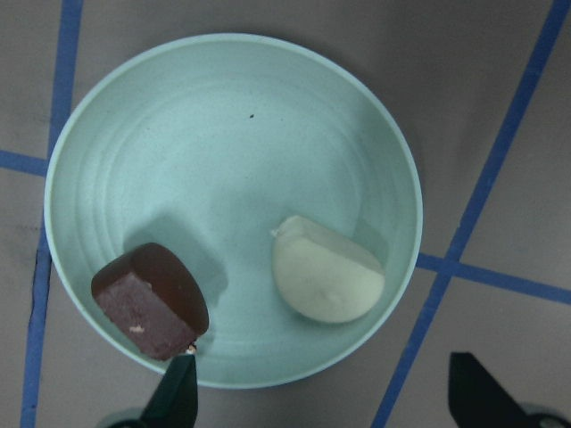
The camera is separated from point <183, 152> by 0.229 m.
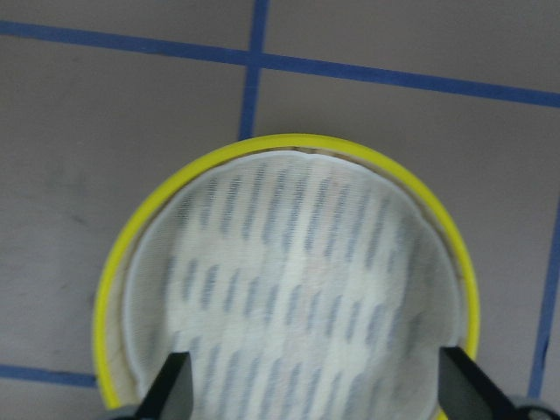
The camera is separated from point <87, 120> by 0.261 m.
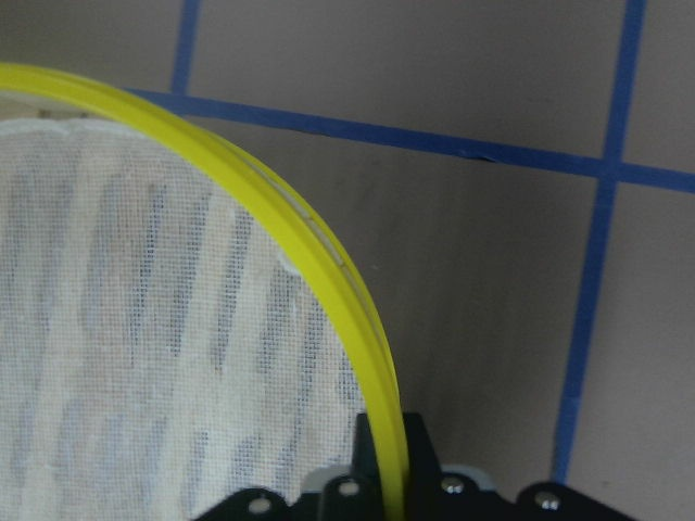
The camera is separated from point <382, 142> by 0.269 m.
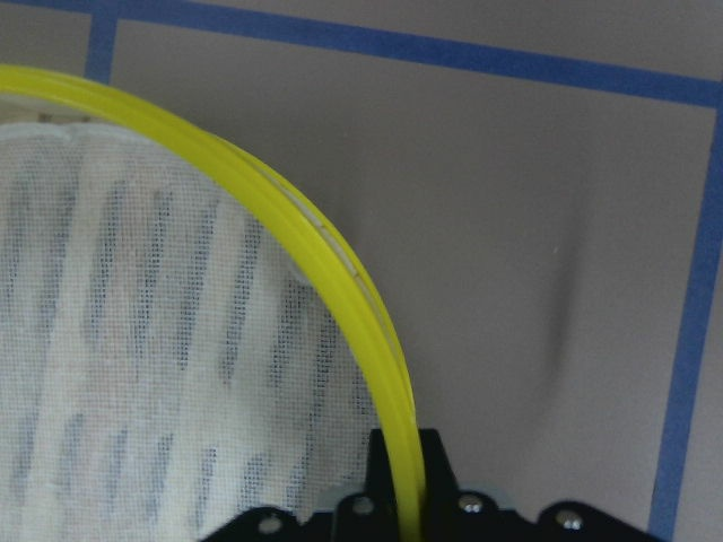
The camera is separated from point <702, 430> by 0.190 m.
